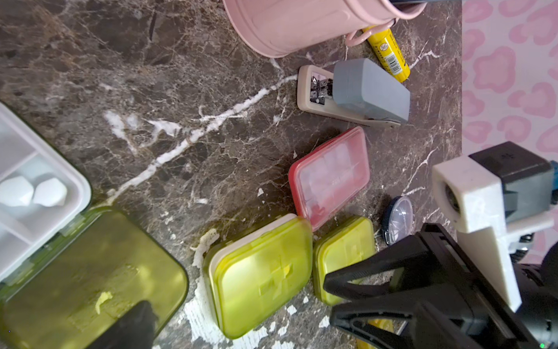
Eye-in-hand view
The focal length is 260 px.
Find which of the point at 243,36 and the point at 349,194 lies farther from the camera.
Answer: the point at 349,194
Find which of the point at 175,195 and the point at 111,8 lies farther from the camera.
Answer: the point at 175,195
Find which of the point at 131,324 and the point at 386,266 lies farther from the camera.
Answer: the point at 386,266
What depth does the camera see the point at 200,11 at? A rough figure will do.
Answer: about 7 in
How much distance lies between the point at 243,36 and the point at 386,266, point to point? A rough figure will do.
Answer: about 8 in
